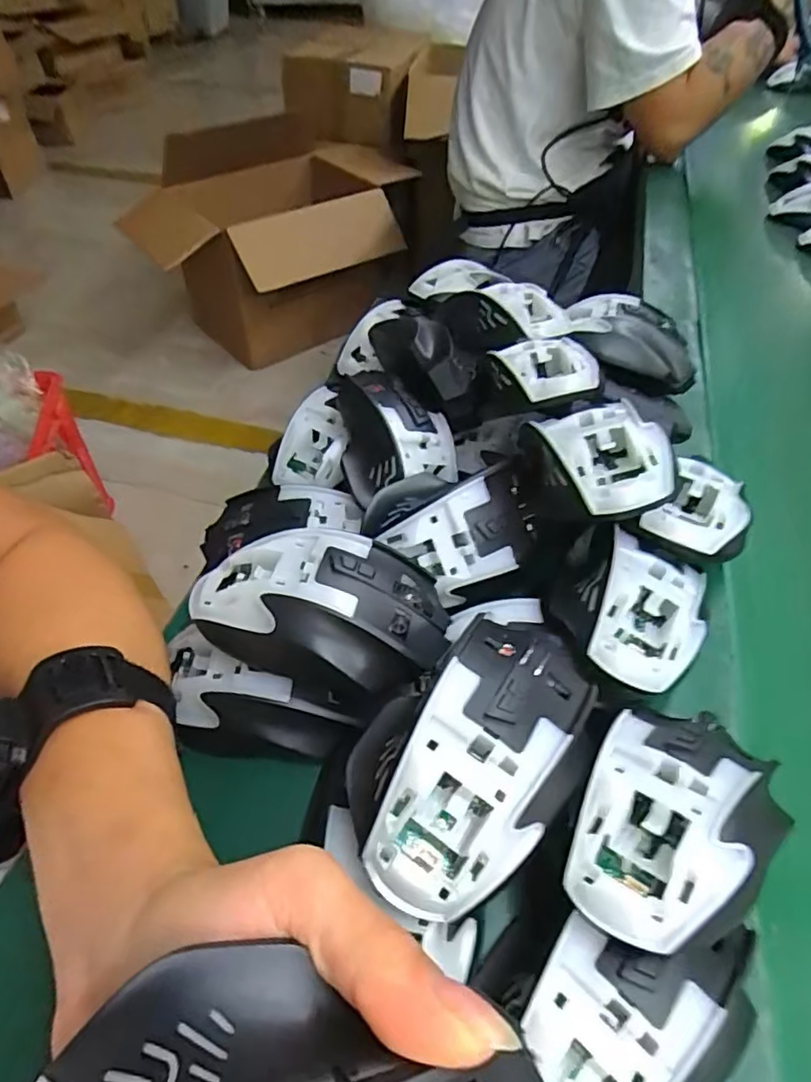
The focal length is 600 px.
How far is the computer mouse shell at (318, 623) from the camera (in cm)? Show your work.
Endpoints: (200, 574), (445, 648)
True span ≈ 11.9 cm
Apparent span = √((445 − 200)² + (648 − 574)²) = 256 px
Distance = focal length × true span ÷ apparent span = 600 × 11.9 ÷ 256 = 27.9 cm
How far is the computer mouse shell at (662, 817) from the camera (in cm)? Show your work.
Endpoints: (721, 726), (616, 939)
True span ≈ 8.7 cm
Apparent span = √((721 − 616)² + (939 − 726)²) = 237 px
Distance = focal length × true span ÷ apparent span = 600 × 8.7 ÷ 237 = 22.0 cm
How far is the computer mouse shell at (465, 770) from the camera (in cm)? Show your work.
Endpoints: (563, 643), (396, 909)
True span ≈ 12.1 cm
Apparent span = √((563 − 396)² + (909 − 643)²) = 314 px
Distance = focal length × true span ÷ apparent span = 600 × 12.1 ÷ 314 = 23.1 cm
